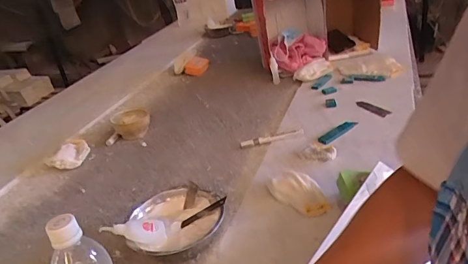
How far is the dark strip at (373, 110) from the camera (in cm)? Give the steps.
Edge pixels: (356, 102), (388, 115)
Actual span ≈ 8.5 cm
Span in the image = sqrt((388 - 356)^2 + (115 - 102)^2) = 35 px
Focal length ≈ 410 px
Depth = focal length * actual span / span in the image = 410 * 8.5 / 35 = 99.6 cm
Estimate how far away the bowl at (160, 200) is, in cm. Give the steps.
Edge pixels: (125, 241), (224, 208)
Actual span ≈ 17.3 cm
Span in the image = sqrt((224 - 125)^2 + (241 - 208)^2) = 104 px
Depth = focal length * actual span / span in the image = 410 * 17.3 / 104 = 68.2 cm
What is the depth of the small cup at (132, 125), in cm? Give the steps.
Edge pixels: (110, 120), (150, 120)
Actual span ≈ 10.6 cm
Span in the image = 150 - 110 = 40 px
Depth = focal length * actual span / span in the image = 410 * 10.6 / 40 = 108.7 cm
